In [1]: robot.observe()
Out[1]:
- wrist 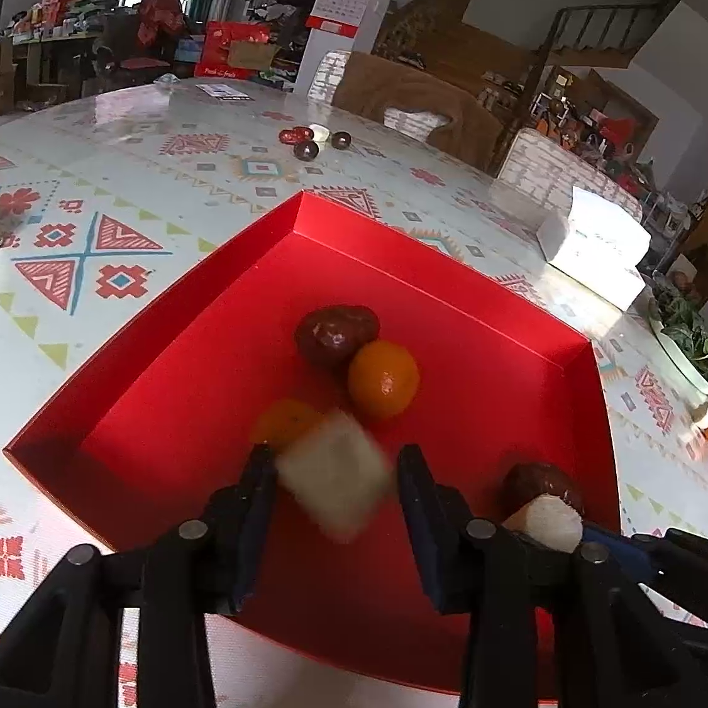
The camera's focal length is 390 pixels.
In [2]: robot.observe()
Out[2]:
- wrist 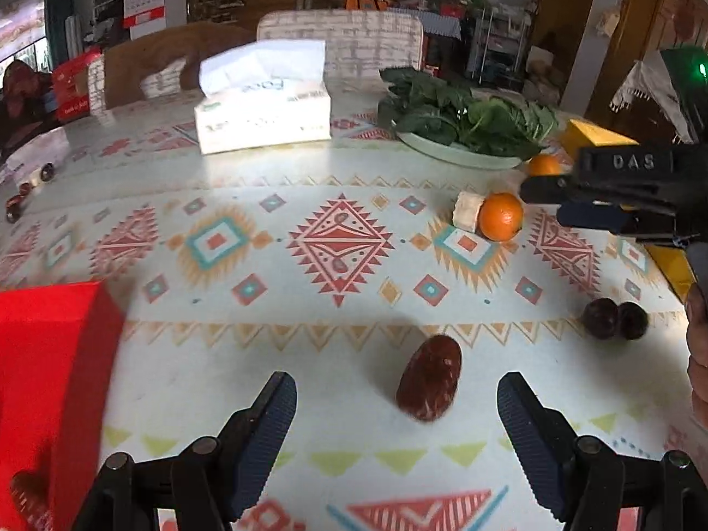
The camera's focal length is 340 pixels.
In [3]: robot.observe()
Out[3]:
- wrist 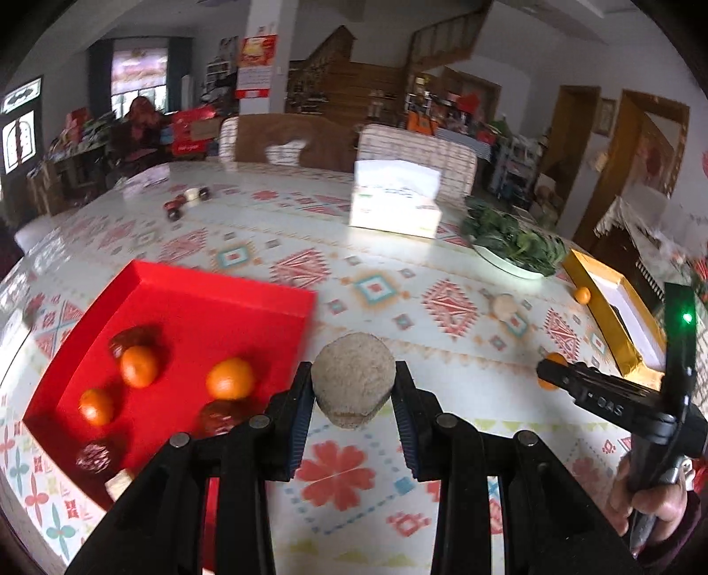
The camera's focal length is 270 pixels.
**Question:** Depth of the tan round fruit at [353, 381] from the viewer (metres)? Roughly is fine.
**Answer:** About 0.11 m from the camera.

